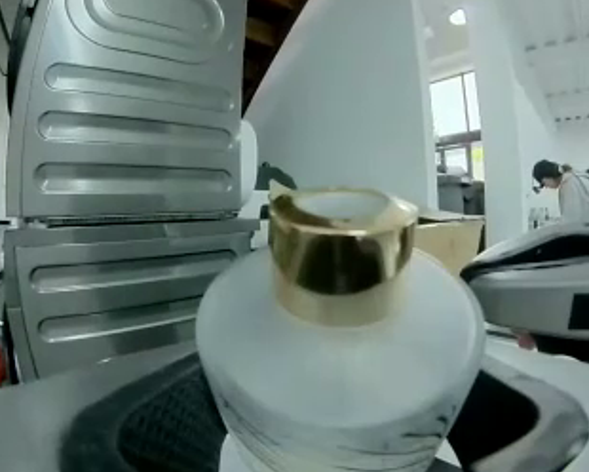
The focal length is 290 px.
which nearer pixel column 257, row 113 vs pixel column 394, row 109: pixel column 394, row 109
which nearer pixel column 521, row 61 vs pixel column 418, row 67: pixel column 418, row 67
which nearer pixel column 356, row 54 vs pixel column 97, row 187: pixel column 97, row 187
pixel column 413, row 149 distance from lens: 109 cm
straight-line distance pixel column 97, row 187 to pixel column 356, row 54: 132 cm
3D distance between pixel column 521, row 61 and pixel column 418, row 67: 241 cm
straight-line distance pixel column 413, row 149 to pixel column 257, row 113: 131 cm
